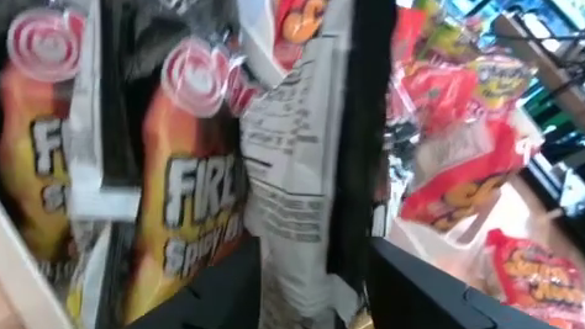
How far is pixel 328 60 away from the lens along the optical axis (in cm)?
8.6

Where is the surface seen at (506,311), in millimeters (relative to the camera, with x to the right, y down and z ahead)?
(35, 24, 66)

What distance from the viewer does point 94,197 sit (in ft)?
0.35

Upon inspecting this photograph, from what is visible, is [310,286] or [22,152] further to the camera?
[22,152]

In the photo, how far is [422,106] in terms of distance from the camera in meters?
0.26

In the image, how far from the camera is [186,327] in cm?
5.9

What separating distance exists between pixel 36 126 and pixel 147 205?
4.9cm

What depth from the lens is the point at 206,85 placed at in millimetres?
115

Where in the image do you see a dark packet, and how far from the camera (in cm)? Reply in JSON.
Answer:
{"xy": [298, 195], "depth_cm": 9.4}

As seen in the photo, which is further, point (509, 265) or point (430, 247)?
point (509, 265)

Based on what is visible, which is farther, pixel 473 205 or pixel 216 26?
pixel 473 205

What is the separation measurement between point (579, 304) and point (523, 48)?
167.6 centimetres

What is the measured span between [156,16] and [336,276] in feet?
0.28

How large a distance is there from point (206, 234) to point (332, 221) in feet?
0.14

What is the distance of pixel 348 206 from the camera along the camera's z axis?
9.1cm

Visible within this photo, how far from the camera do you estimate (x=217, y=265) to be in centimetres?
8.4

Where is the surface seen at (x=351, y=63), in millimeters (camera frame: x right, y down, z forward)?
(12, -21, 84)

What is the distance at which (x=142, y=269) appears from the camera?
0.11 metres
